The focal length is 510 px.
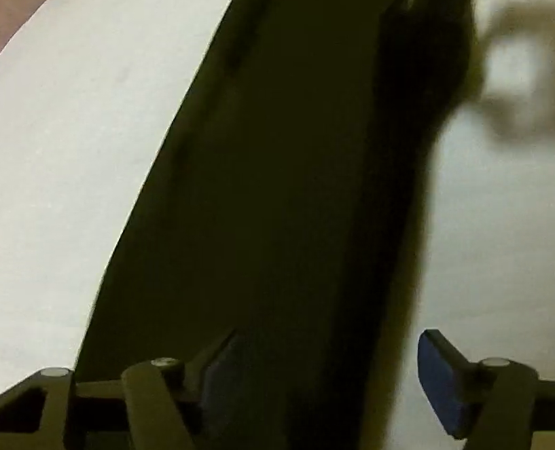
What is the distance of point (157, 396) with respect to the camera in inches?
3.66

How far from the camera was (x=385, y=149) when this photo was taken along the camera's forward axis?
0.771 ft

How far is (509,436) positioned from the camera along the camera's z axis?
0.071 metres

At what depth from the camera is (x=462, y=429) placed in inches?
3.65

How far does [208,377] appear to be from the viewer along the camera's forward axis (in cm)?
10.9

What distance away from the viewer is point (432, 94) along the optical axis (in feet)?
0.798
